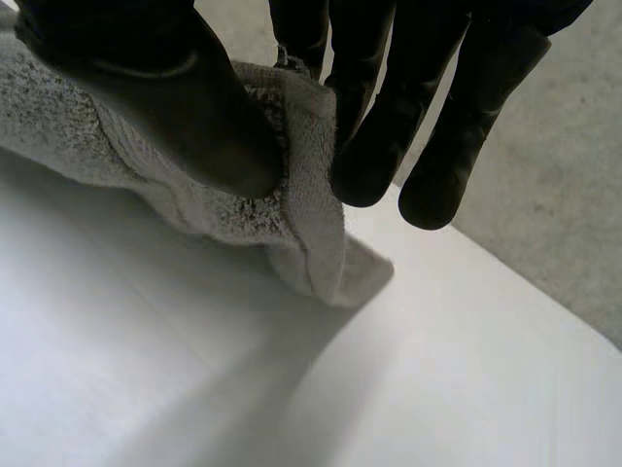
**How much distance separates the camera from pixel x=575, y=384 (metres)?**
about 0.469 m

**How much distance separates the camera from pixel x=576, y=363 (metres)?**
about 0.506 m

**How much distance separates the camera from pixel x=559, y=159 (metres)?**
about 0.577 m

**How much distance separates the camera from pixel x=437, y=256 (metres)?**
about 0.569 m

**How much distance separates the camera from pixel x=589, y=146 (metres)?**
about 0.554 m

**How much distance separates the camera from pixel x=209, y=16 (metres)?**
about 0.847 m

